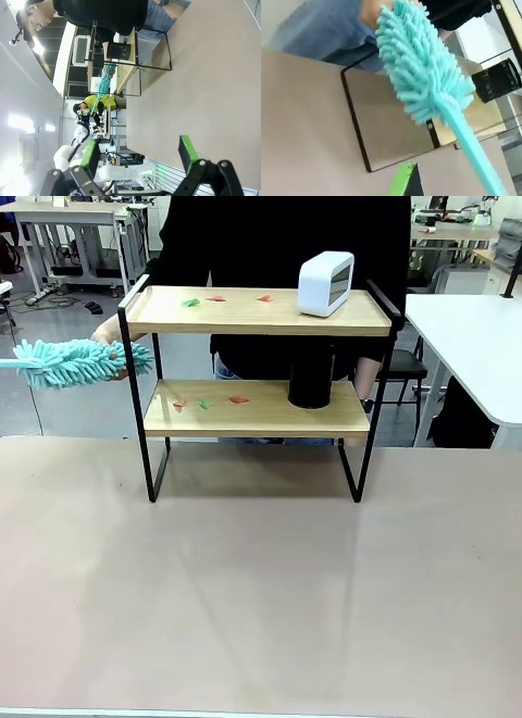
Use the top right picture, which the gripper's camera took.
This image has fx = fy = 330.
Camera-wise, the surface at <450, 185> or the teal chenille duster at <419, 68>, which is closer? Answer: the teal chenille duster at <419, 68>
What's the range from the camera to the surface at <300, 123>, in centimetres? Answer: 52.7 centimetres
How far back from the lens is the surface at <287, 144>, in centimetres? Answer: 48.9 centimetres
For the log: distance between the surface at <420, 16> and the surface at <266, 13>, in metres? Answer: 1.573 metres
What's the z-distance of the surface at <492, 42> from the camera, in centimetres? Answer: 198.3 centimetres
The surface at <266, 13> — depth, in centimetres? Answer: 172.9 centimetres
